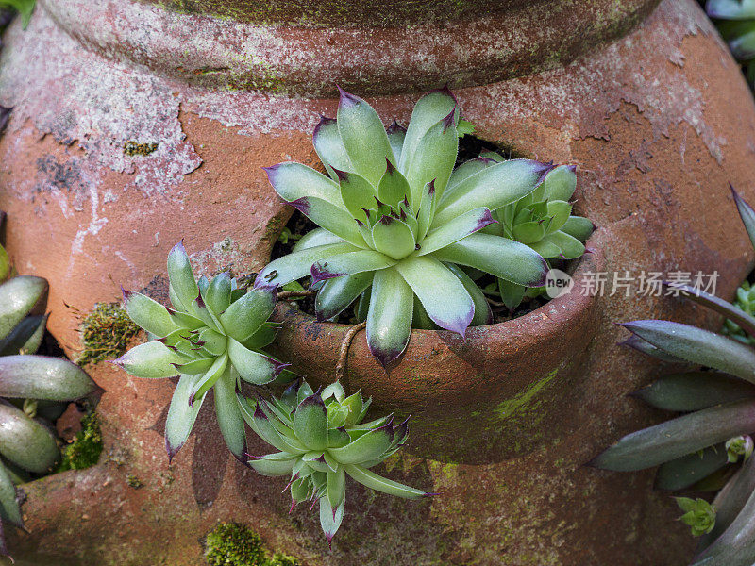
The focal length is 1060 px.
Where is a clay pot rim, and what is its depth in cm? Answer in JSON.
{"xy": [510, 325], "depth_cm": 33.8}
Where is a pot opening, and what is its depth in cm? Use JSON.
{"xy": [479, 278], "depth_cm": 37.9}
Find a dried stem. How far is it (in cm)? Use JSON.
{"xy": [345, 349], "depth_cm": 33.3}
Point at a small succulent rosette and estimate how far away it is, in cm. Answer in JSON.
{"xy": [403, 222], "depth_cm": 32.4}
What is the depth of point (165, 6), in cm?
37.6
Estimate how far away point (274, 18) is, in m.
0.37
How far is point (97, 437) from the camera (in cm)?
38.2
